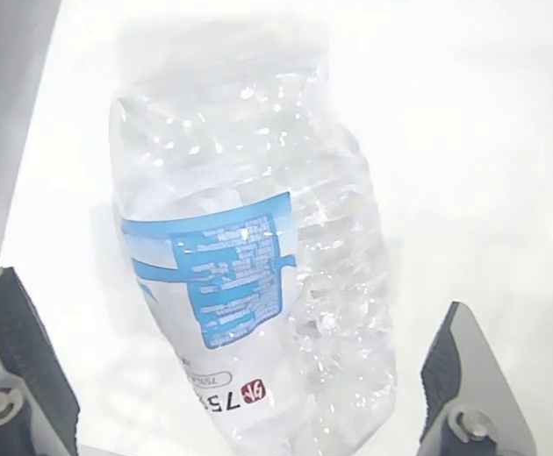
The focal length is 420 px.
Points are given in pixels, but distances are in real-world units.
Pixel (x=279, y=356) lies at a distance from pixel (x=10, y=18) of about 76 centimeters.
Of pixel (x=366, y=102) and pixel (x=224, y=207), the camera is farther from pixel (x=366, y=102).
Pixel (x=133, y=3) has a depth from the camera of 14 centimeters.
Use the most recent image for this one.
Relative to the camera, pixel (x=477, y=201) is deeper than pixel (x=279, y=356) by 5 centimeters.
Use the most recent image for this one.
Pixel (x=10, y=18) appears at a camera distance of 66 centimeters.
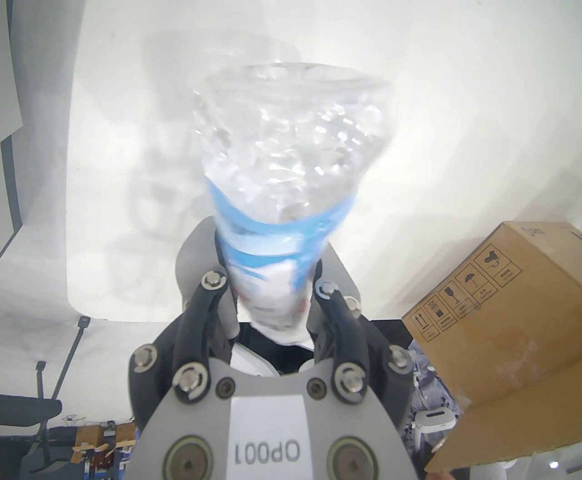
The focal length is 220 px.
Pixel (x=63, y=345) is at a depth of 116 centimeters.
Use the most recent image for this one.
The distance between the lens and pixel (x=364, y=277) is 26 centimeters.
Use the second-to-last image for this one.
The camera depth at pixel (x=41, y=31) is 68 centimeters.
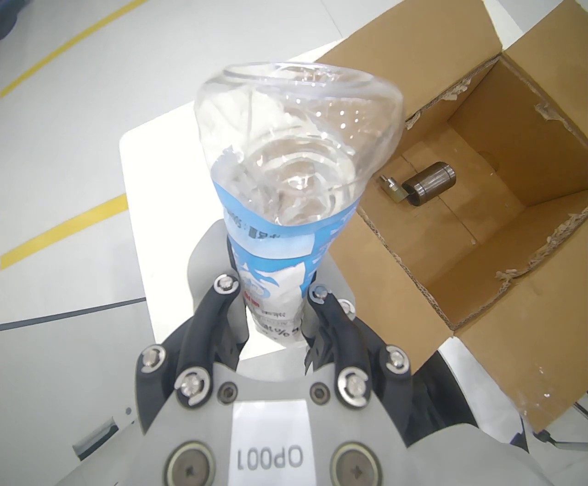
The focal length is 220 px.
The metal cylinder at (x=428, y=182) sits 36 centimeters from the camera.
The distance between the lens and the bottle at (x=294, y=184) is 8 centimeters.
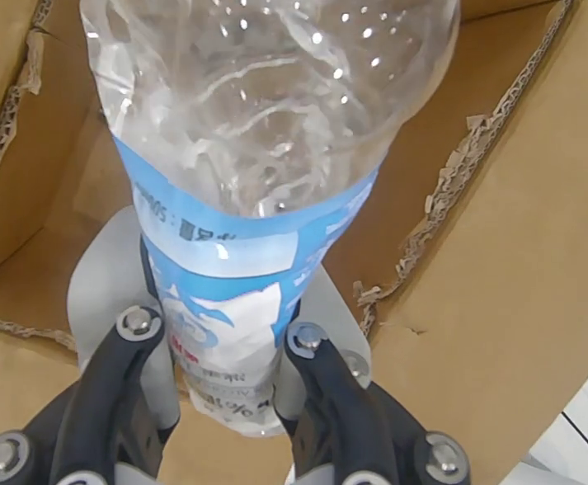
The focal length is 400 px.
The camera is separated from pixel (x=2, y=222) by 21 centimeters.
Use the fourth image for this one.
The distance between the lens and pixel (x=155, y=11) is 7 centimeters.
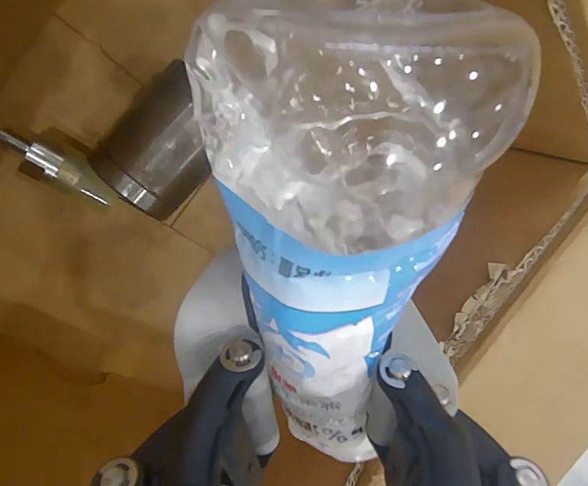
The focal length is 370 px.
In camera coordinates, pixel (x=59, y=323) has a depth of 25 centimeters.
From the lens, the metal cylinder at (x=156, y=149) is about 19 centimeters away.
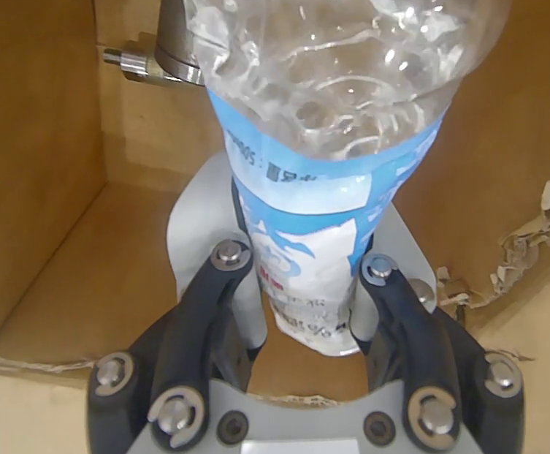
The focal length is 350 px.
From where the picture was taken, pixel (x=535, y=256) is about 12 centimeters away.
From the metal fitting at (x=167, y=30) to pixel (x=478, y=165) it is 17 centimeters.
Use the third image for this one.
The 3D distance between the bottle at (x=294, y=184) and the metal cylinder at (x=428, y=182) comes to 39 centimeters.
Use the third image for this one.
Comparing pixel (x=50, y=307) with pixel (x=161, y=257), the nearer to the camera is pixel (x=161, y=257).
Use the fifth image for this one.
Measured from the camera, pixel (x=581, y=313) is 19 centimeters away.
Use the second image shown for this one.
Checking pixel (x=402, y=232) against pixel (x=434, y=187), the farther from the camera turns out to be pixel (x=402, y=232).
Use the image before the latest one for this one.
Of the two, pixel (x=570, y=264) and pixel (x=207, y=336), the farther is pixel (x=570, y=264).
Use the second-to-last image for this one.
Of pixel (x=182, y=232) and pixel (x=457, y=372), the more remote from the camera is pixel (x=182, y=232).
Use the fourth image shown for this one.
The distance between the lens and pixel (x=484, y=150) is 24 centimeters.
